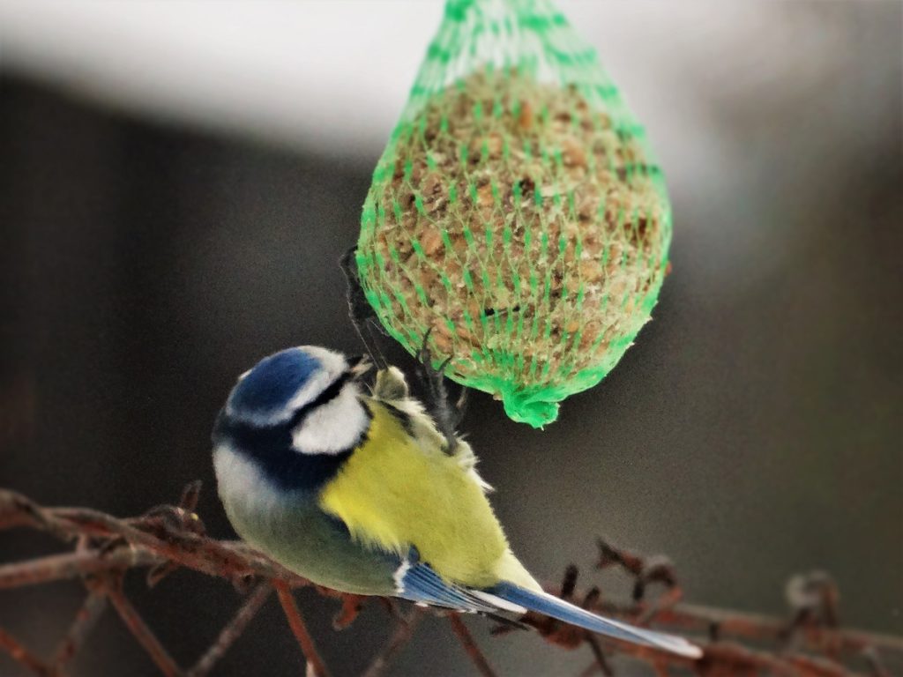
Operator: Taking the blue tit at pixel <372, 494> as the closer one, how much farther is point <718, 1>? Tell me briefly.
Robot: I'd say 0.098 meters.
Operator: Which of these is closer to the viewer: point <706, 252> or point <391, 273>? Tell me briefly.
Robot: Point <391, 273> sits closer.
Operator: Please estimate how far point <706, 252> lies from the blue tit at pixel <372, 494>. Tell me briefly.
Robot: My estimate is 0.133 meters.
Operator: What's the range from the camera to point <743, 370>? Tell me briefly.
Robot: That's 0.382 meters.
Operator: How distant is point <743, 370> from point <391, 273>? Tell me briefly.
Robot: My estimate is 0.123 meters.
